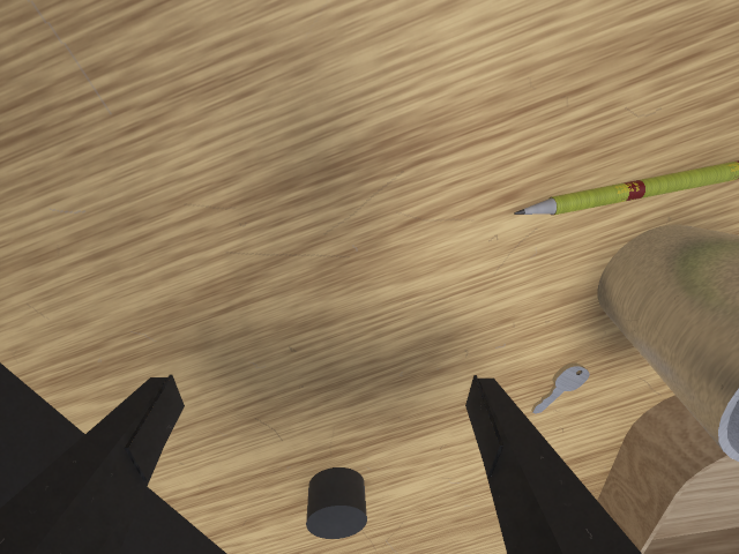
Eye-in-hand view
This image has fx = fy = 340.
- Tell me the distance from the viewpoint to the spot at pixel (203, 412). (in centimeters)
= 20.1
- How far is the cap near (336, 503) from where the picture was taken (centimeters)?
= 21.4
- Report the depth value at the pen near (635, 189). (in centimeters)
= 15.1
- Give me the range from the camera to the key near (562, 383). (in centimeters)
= 21.2
